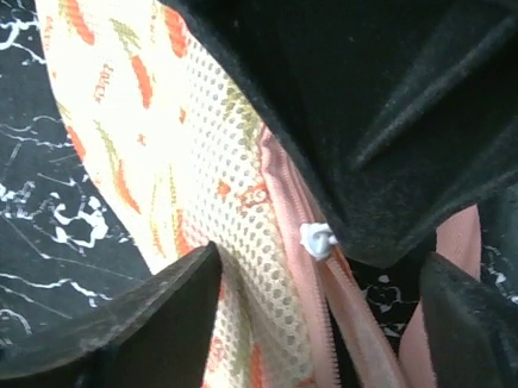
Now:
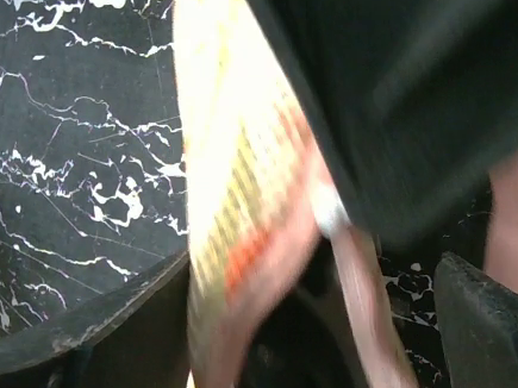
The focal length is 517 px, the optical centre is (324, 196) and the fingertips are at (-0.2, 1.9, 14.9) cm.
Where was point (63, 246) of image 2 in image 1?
[25, 270]
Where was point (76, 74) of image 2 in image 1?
[35, 93]
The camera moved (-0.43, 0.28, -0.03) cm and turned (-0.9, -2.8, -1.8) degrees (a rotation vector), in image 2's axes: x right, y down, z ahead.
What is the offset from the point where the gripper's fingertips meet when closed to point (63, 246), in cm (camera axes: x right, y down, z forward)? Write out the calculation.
Same point in image 1: (25, 270)
Lens distortion: small
With the camera's turn undone = (25, 270) rotated by (0.9, 2.8, 1.8) degrees = (56, 251)
Shift in x = 56 - 63 = -7 px, too small to triangulate
Depth by eye ≈ 33.0 cm
Right of the camera ≈ -16.8 cm
Down from the camera ≈ 3.3 cm
From the fingertips = (right, down, depth) - fingertips = (-16.8, 3.3, 33.0) - (-0.2, 1.9, 14.9) = (-16.6, 1.4, 18.1) cm
Would closing now pinch that exact spot? no
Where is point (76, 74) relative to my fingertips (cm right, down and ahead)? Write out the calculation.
Same point in image 1: (35, 93)
Lens distortion: small
With the camera's turn undone = (35, 93) rotated by (0.9, 2.8, 1.8) degrees = (70, 79)
Shift in x = 70 - 76 = -6 px, too small to triangulate
Depth by eye ≈ 31.1 cm
Right of the camera = (x - centre x) * depth / focal length = (76 - 324) * 31.1 / 517 = -14.9 cm
Down from the camera = (y - centre y) * depth / focal length = (74 - 196) * 31.1 / 517 = -7.3 cm
From the fingertips = (right, down, depth) - fingertips = (-14.9, -7.3, 31.1) - (-0.2, 1.9, 14.9) = (-14.7, -9.2, 16.2) cm
Would closing now pinch that exact spot? no
